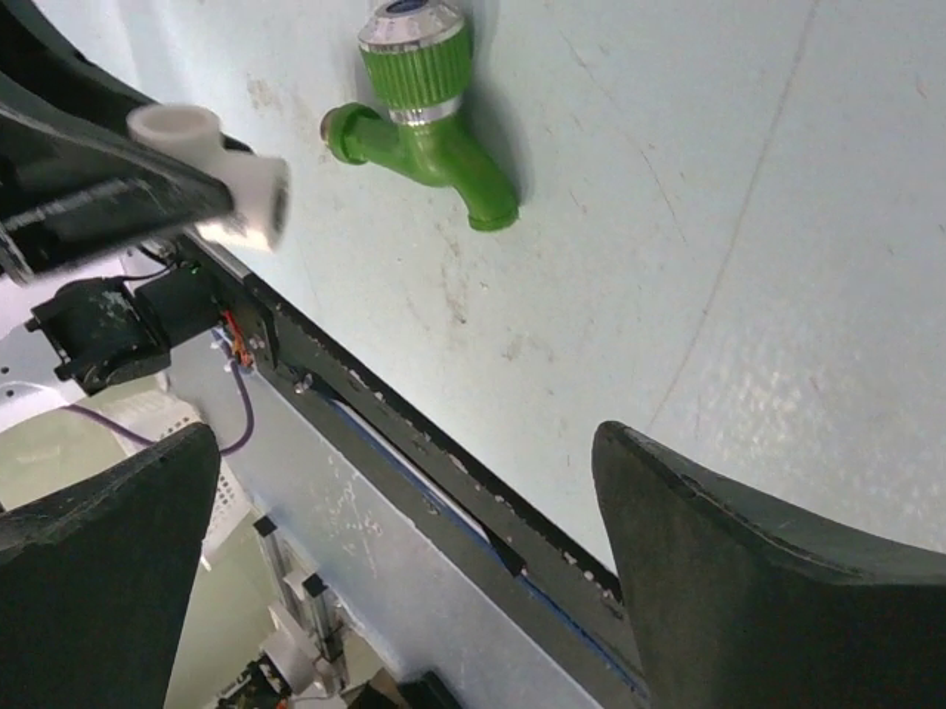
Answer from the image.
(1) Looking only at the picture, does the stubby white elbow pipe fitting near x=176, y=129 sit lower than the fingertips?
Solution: No.
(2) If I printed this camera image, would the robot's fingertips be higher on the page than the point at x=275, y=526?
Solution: Yes.
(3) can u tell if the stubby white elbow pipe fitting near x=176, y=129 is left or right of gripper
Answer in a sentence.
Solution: Compared with the jaws, the stubby white elbow pipe fitting is off to the left.
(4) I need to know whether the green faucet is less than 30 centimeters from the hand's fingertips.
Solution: yes
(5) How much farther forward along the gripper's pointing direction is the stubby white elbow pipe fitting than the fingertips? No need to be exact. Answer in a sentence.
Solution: For the fingertips to be even with the stubby white elbow pipe fitting, the arm must advance 14 centimeters.
